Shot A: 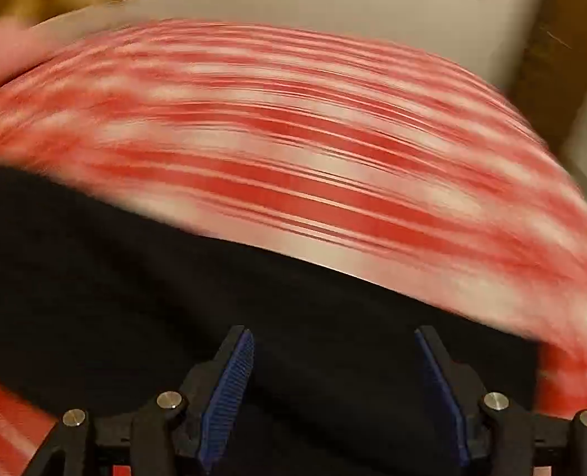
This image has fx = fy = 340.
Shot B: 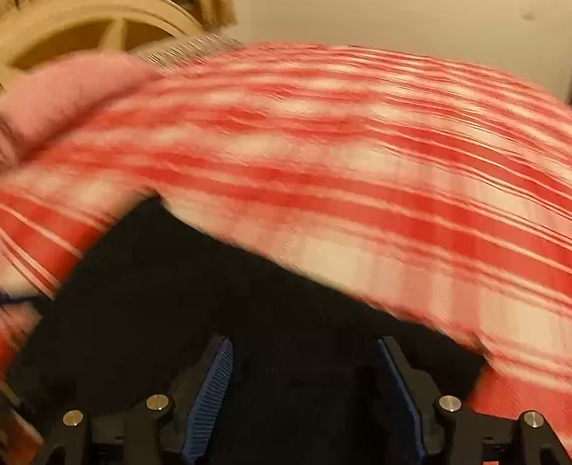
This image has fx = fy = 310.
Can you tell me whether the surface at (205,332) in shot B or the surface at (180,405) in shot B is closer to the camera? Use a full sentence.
The surface at (180,405) in shot B is nearer the lens.

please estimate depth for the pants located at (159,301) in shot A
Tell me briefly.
Its depth is about 26cm.

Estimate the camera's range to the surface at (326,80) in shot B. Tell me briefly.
It's about 65cm away.

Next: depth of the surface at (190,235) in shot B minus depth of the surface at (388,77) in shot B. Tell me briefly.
My estimate is -42cm.

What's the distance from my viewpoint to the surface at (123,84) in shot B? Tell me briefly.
Somewhere near 76cm.

